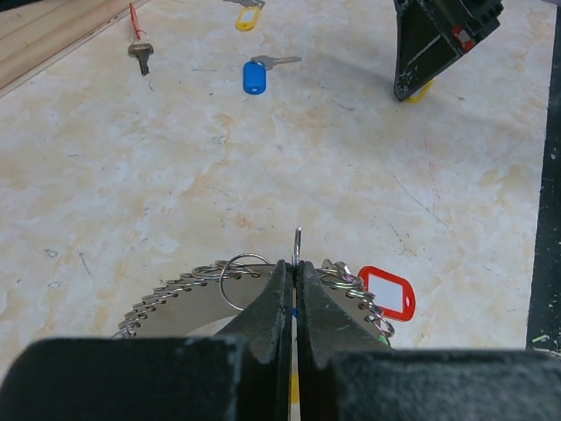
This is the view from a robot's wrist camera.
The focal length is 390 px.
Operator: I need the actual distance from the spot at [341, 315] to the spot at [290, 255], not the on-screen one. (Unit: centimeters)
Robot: 17.8
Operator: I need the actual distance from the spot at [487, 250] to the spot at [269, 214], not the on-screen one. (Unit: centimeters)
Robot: 16.4
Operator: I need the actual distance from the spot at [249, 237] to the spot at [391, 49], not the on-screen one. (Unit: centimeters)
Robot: 29.5
